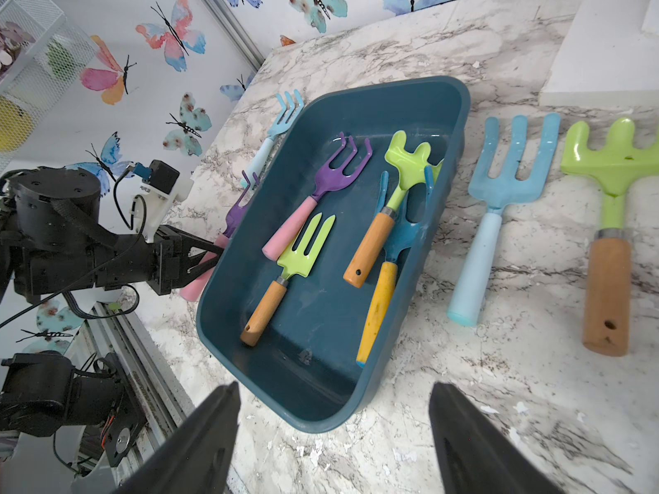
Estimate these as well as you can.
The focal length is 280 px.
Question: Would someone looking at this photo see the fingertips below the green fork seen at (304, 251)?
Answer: Yes.

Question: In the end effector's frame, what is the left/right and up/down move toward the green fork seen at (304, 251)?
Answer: Left by 1.2 in, down by 3.4 in.

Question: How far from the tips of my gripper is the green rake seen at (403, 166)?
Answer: Around 10.7 in.

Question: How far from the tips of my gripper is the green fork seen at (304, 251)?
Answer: Around 11.1 in.

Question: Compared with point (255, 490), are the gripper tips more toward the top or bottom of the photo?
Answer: Top.

